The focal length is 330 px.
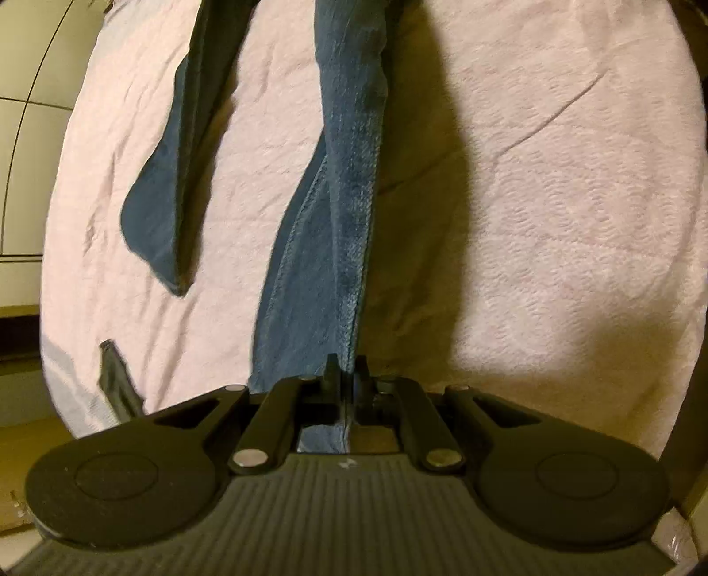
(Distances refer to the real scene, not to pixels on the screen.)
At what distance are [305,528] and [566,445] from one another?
60 mm

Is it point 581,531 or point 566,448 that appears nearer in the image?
point 581,531

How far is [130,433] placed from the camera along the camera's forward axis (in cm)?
6.3

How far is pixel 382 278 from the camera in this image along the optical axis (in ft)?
0.605

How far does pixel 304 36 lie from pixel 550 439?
0.926 ft

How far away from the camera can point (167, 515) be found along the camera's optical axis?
0.142 ft

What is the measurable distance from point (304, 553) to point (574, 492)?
52 millimetres

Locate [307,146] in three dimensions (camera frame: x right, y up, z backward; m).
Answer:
(-0.029, 0.096, -0.203)

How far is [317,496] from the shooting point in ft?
0.180

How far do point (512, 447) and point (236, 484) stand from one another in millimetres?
61

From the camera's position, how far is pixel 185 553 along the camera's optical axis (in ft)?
0.115

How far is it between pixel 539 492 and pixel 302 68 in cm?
26.4

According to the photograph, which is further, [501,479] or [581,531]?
[501,479]

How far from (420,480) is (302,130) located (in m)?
0.213

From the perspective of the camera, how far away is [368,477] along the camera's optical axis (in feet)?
0.198

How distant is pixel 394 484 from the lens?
0.058 metres

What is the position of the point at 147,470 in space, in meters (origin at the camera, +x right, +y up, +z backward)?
(-0.043, -0.037, -0.053)

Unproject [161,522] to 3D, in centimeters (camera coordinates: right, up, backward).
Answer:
(-3.4, -4.1, -4.1)

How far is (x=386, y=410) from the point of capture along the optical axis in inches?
3.86

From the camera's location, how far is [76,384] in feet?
1.706
